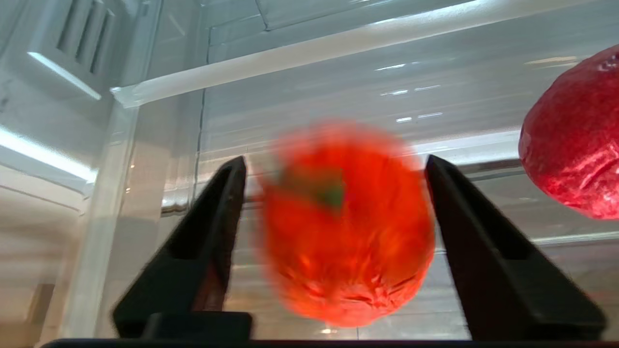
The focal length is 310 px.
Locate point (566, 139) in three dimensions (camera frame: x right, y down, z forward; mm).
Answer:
(110, -13, 131)

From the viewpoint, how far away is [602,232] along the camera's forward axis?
0.218 meters

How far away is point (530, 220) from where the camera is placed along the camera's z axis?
9.12 inches

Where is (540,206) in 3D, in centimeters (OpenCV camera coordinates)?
(17.7, 2.7, 23.3)

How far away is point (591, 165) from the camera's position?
0.125m

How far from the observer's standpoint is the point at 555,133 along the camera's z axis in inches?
5.34

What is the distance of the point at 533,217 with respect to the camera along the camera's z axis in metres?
0.232

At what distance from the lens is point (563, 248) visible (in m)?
0.223

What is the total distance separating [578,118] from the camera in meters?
0.127

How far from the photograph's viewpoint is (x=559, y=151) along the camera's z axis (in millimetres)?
134

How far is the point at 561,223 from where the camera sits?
226 mm
